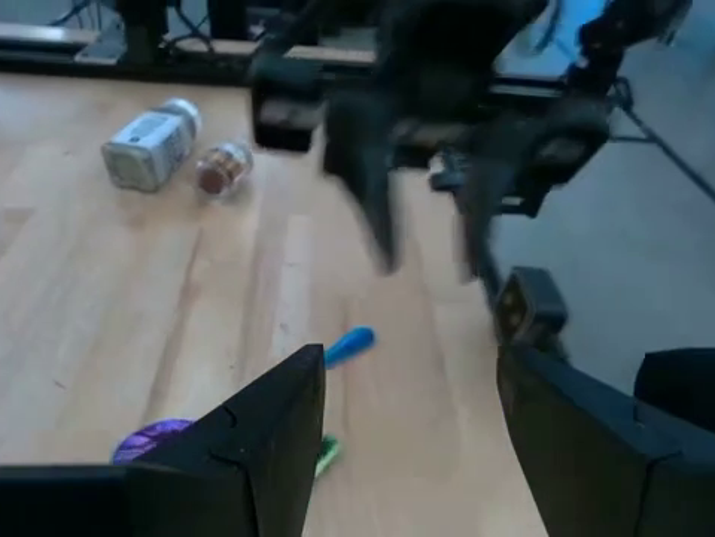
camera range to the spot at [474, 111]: 243 millimetres
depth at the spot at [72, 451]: 260 millimetres
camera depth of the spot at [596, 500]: 68 millimetres
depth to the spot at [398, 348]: 333 millimetres
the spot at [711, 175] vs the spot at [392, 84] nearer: the spot at [392, 84]
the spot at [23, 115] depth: 531 millimetres
